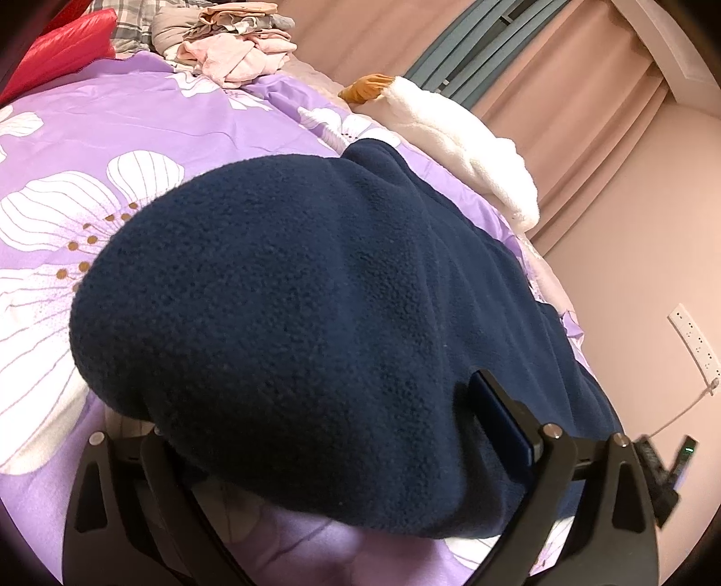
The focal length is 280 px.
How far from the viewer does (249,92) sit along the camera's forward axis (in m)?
0.403

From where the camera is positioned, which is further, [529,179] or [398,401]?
[529,179]

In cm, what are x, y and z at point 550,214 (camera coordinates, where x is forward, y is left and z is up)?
(121.7, -103.9, 44.9)

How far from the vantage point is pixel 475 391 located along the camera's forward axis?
96mm

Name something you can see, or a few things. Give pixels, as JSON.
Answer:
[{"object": "purple floral bedspread", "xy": [134, 121]}, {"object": "navy fleece garment", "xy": [315, 307]}]

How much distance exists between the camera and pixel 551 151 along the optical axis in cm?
101.2

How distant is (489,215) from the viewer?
51.1cm

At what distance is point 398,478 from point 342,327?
4.4 cm

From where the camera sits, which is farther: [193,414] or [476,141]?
[476,141]

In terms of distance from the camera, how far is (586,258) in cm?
107.5

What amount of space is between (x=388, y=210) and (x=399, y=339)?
4.8 cm

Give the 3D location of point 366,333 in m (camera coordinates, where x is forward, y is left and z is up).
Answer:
(0.074, -0.001, -0.010)

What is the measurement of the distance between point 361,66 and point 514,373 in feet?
4.325

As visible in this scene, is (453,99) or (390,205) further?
(453,99)

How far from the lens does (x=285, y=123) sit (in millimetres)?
361

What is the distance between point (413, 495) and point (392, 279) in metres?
0.065

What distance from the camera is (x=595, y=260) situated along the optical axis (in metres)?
1.020

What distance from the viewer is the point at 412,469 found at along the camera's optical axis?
0.064 metres
